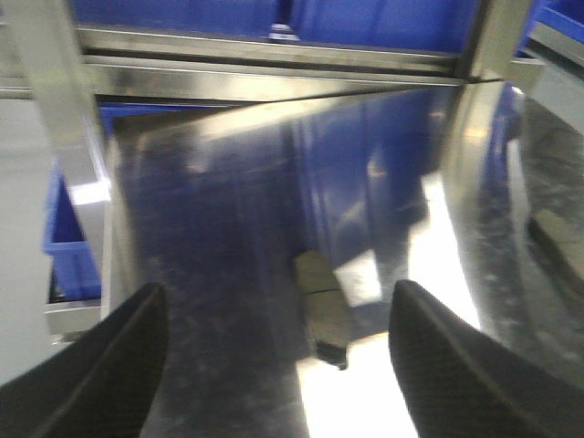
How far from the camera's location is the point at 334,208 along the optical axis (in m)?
0.468

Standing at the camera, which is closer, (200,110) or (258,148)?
(258,148)

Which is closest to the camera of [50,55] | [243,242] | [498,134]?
[243,242]

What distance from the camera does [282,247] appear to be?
422 mm

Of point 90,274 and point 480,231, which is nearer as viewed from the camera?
point 480,231

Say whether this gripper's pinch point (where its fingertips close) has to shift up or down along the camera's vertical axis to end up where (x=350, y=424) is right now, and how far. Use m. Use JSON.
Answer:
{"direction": "down", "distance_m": 0.121}

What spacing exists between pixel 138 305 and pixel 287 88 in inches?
22.22

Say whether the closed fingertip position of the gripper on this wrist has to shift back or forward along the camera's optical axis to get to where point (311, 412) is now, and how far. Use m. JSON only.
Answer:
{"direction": "forward", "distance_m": 0.185}

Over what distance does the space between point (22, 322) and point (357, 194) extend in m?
0.991

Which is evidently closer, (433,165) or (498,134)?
(433,165)

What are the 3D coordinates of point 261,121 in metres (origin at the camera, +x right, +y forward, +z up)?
(-0.024, 0.593, 0.101)

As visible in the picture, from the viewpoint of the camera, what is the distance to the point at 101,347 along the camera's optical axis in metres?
0.083

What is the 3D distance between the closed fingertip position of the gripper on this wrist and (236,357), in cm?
23.4

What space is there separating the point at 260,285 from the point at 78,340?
305 millimetres

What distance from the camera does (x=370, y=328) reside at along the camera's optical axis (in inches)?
14.13

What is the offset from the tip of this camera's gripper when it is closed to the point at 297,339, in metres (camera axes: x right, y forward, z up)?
(0.014, 0.227, -0.079)

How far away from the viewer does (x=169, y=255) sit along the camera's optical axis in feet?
1.353

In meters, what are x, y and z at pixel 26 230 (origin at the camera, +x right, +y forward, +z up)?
(-0.737, 1.326, -0.093)

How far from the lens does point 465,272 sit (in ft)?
1.340

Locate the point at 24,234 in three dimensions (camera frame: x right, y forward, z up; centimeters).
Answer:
(-73.8, 131.4, -10.6)

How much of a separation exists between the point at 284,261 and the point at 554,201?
1.019ft

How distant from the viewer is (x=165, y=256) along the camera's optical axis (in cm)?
41.1

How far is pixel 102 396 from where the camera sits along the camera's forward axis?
76 millimetres

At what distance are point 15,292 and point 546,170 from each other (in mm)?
1216

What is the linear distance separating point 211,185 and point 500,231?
302 mm

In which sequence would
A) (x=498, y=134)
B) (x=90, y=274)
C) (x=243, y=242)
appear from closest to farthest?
1. (x=243, y=242)
2. (x=498, y=134)
3. (x=90, y=274)

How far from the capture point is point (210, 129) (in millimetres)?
576
